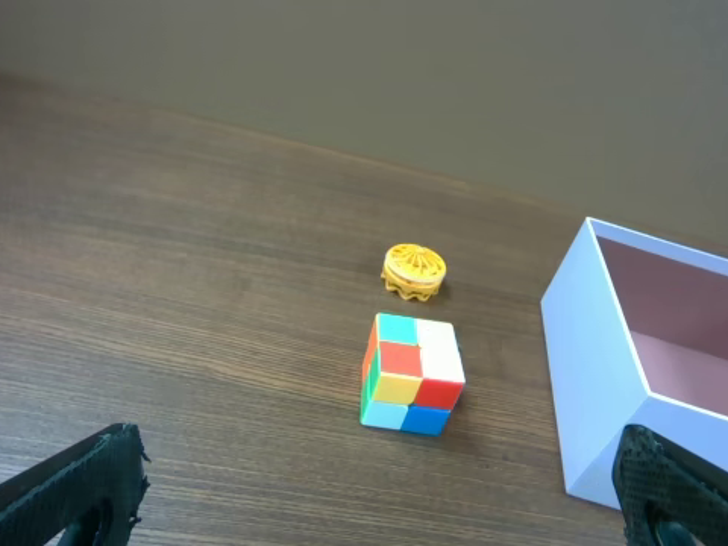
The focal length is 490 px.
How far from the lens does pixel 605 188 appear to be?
607 mm

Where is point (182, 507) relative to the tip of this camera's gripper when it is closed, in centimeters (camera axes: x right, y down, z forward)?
(-9.0, 7.9, 14.4)

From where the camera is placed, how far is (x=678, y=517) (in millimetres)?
73

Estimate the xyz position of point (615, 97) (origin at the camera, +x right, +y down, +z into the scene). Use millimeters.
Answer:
(283, -198, 542)

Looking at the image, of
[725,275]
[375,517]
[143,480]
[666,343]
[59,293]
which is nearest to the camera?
[143,480]

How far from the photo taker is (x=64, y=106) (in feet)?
1.823

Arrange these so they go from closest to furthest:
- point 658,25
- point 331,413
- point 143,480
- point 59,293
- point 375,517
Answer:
point 143,480, point 375,517, point 331,413, point 59,293, point 658,25

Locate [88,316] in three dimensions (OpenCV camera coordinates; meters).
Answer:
(-0.178, 0.028, 0.323)

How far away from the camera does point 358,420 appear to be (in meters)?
0.299

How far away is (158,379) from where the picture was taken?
0.294 m

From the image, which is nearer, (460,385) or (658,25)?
(460,385)

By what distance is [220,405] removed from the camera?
289 mm

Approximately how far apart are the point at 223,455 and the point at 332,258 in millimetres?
204

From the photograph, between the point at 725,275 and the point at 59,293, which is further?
the point at 725,275

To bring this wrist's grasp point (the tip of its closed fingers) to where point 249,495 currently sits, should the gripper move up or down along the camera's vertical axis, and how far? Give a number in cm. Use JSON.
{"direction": "down", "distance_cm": 7.8}

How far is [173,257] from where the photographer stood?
38.8 cm

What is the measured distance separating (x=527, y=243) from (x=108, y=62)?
20.47 inches

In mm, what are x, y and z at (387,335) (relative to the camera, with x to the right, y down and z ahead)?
(14, 37, 290)

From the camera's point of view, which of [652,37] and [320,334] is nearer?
[320,334]

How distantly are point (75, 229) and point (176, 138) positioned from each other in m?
0.197

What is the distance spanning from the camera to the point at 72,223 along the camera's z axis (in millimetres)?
395

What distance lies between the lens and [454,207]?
21.82 inches

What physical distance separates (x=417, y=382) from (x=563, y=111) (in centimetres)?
42.7

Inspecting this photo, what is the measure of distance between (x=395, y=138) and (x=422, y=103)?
0.053m

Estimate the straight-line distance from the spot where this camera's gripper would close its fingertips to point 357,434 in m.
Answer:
0.205

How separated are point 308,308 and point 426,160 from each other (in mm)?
315

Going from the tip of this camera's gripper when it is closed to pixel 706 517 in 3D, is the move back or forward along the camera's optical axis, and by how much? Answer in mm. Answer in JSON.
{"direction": "back", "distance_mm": 28}
